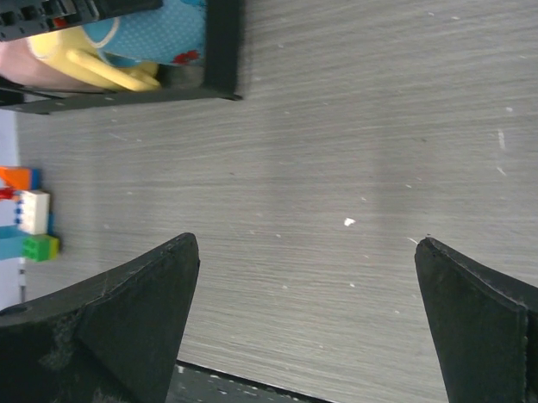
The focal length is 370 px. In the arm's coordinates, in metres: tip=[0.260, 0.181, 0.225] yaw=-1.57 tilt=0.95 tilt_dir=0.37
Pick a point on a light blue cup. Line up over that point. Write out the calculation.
Light blue cup: pixel (159, 36)
Where the gripper would land: (412, 217)
Offset right in the picture ~ -0.191 m
Offset up in the picture ~ 0.157 m
Picture right, in the arm's axes = (cos(yaw), sin(yaw)) = (cos(-1.57), sin(-1.57)) = (0.001, -1.000)
Picture up, in the arm's axes = (-sin(yaw), cos(yaw)) = (1.000, 0.001)
Move = offset right * picture right + offset up * picture up = -0.191 * (0.001, -1.000) + 0.157 * (1.000, 0.001) = (0.157, 0.191) m
Goal = tip + move = (0.260, 0.181) + (0.157, 0.191) = (0.417, 0.372) m
Distance to move = sqrt(0.157**2 + 0.191**2) = 0.247 m
Lined up to begin with (within 0.02 m)? 0.247 >= 0.02, so no
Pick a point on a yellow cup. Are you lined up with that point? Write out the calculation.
Yellow cup: pixel (60, 47)
Where the gripper would land: (412, 217)
Offset right in the picture ~ -0.303 m
Offset up in the picture ~ 0.161 m
Picture right, in the arm's axes = (cos(yaw), sin(yaw)) = (cos(-1.57), sin(-1.57)) = (0.001, -1.000)
Picture up, in the arm's axes = (-sin(yaw), cos(yaw)) = (1.000, 0.001)
Move = offset right * picture right + offset up * picture up = -0.303 * (0.001, -1.000) + 0.161 * (1.000, 0.001) = (0.161, 0.303) m
Goal = tip + move = (0.260, 0.181) + (0.161, 0.303) = (0.421, 0.484) m
Distance to move = sqrt(0.161**2 + 0.303**2) = 0.343 m
Lined up (within 0.02 m)? 0.343 >= 0.02, so no
